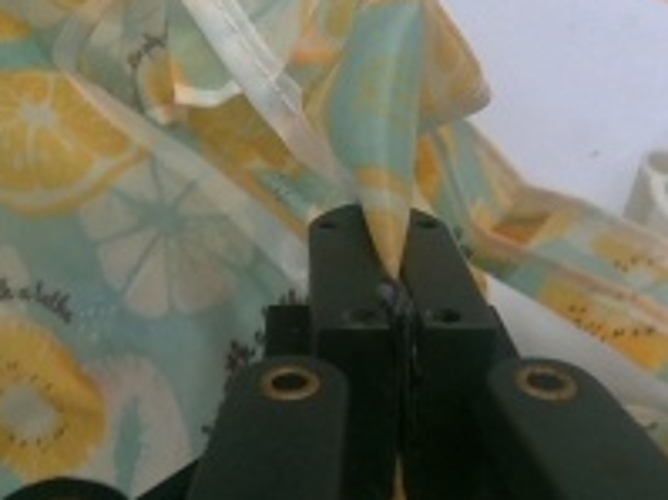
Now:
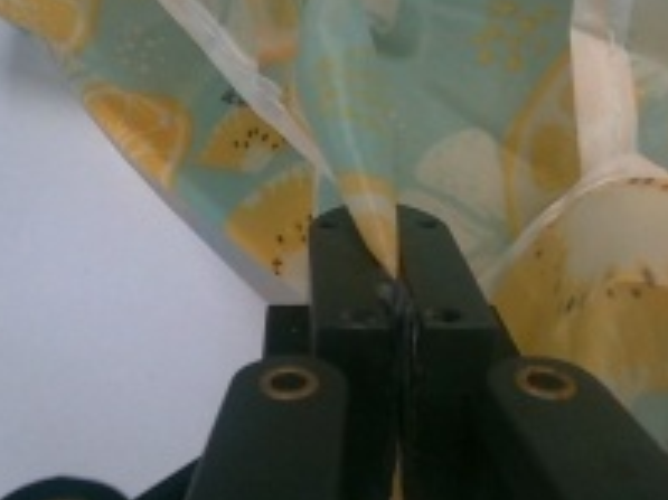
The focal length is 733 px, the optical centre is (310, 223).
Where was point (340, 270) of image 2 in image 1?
on the gripper
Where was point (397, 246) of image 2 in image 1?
on the gripper
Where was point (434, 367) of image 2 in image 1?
on the gripper
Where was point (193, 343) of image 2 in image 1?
out of view
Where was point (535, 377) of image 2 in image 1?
on the gripper
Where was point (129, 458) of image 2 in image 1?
out of view
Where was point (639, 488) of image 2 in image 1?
on the gripper
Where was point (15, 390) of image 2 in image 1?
out of view
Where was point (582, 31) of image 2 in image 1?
out of view
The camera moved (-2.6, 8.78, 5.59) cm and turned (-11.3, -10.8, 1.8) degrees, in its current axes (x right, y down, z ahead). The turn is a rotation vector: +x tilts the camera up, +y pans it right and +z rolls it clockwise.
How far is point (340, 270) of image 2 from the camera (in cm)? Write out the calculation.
In image 1: it moves with the camera, so can't triangulate
Estimated depth ≈ 8.8 cm
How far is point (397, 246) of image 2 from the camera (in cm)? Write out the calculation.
In image 1: it moves with the camera, so can't triangulate
Estimated depth ≈ 9.3 cm
